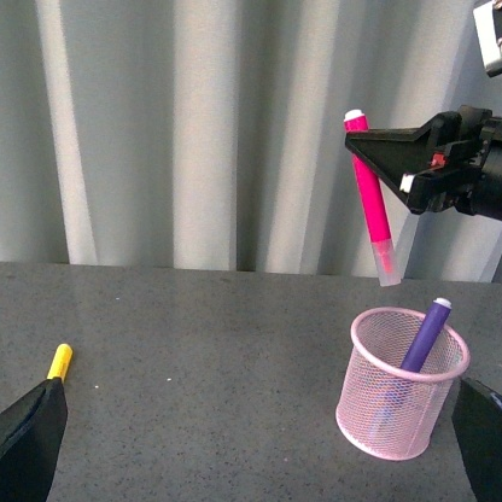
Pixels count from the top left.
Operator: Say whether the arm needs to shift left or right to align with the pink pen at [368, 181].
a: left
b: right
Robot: b
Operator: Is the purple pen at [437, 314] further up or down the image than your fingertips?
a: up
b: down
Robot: a
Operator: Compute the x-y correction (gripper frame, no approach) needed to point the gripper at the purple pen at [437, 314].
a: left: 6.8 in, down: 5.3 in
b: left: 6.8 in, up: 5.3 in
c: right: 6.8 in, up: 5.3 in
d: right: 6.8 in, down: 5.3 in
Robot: d
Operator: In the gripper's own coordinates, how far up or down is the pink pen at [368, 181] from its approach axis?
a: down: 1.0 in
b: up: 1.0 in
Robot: a
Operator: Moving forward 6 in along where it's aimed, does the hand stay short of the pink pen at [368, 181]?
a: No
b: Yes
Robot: b
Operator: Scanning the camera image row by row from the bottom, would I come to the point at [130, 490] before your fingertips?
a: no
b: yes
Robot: b
